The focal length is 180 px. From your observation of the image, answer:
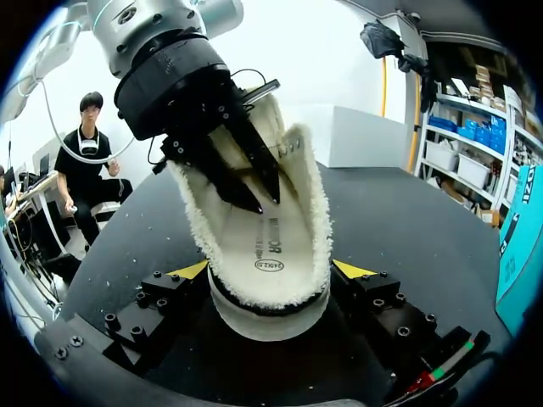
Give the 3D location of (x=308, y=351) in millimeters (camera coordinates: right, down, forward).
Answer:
(20, 85, 74)

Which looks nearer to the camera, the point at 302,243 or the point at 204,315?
the point at 204,315

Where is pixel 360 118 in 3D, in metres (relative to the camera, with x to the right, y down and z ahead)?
(0.201, -0.193, 0.346)

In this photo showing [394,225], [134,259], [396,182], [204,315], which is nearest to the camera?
[204,315]

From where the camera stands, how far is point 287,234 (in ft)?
0.45

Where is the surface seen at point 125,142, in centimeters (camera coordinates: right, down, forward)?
(-128.3, -51.6, 111.4)

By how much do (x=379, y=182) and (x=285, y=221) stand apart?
0.884 feet

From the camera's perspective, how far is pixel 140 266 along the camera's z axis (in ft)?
0.39

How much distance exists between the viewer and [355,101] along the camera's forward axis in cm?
135.9

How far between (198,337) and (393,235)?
20.9 cm

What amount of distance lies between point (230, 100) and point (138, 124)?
0.238 feet

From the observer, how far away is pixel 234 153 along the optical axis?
161 millimetres

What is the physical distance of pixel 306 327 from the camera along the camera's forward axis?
0.256 feet

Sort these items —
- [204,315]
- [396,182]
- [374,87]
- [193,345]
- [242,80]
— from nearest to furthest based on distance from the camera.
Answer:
1. [193,345]
2. [204,315]
3. [396,182]
4. [242,80]
5. [374,87]

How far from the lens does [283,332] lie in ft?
0.24

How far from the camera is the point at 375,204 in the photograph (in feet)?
0.77

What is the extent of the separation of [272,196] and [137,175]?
167.4 centimetres

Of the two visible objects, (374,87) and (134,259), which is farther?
(374,87)

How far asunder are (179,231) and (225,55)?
151.8 cm

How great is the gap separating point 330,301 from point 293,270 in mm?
41

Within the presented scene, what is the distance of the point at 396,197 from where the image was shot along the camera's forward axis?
10.30 inches

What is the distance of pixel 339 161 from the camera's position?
38.8 cm
